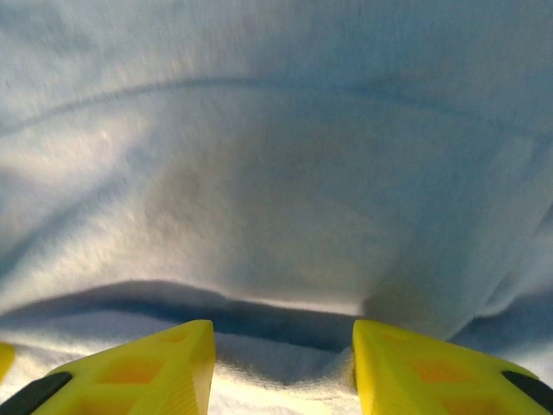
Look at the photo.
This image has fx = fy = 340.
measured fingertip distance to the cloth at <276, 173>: 45 millimeters
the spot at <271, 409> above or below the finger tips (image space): below
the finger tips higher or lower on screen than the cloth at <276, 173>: lower
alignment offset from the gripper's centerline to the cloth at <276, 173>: 2 millimeters left and 44 millimeters up
